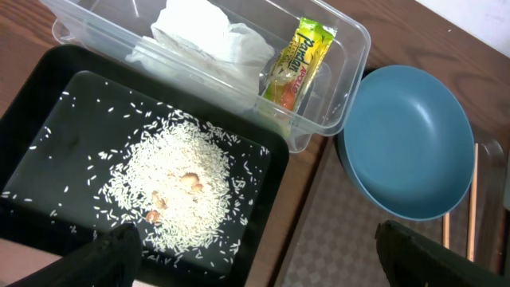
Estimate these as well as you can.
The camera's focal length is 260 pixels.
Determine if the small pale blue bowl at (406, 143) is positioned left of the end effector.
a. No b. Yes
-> a.
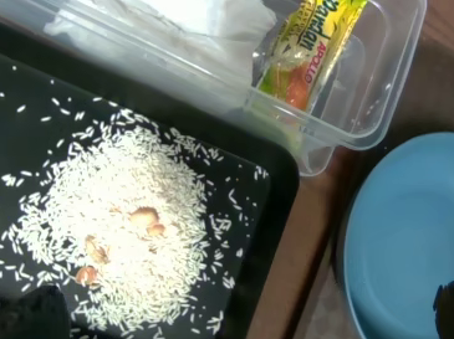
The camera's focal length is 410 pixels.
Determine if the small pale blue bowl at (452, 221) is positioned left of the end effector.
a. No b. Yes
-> a.
